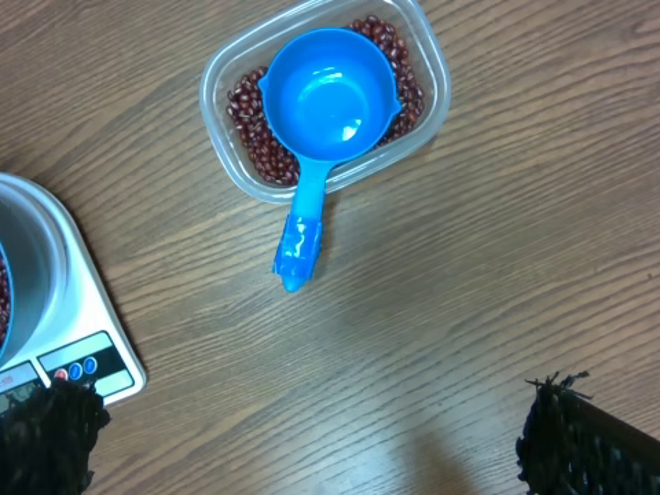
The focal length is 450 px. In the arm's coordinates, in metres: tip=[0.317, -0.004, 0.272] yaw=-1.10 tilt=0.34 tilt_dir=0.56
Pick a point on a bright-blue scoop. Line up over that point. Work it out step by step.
Bright-blue scoop: at (329, 99)
Where the gripper would land: (327, 257)
Gap right in the image ≈ 0.002 m
Gap up in the image ≈ 0.120 m
Image right, in the arm's axes = (cos(yaw), sin(yaw)) = (cos(-1.10), sin(-1.10)) = (0.454, -0.891)
Image up, in the arm's axes = (-sin(yaw), cos(yaw)) = (0.891, 0.454)
Move = gap right * image right + gap up * image up = 0.002 * (0.454, -0.891) + 0.120 * (0.891, 0.454) = (0.108, 0.053) m
Goal = tip + move = (0.317, -0.004) + (0.108, 0.053) = (0.425, 0.049) m
Distance to move = sqrt(0.108^2 + 0.053^2) = 0.120 m
Already lined up (within 0.02 m)? 0.120 >= 0.02, so no
